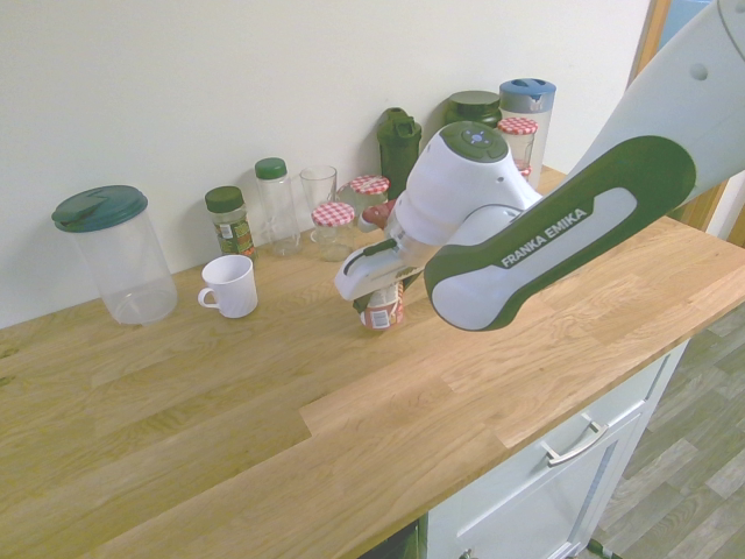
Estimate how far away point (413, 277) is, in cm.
71.0
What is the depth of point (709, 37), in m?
0.285
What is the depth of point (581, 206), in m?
0.334
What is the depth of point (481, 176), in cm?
45.0
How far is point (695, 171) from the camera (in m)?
0.302
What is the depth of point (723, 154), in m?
0.297
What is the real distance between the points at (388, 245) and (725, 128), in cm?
34.4
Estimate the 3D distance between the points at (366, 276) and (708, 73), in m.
0.375
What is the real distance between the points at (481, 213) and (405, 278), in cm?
25.6
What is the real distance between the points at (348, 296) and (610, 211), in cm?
34.0
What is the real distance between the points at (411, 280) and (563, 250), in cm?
36.5
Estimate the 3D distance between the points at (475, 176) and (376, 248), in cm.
15.6
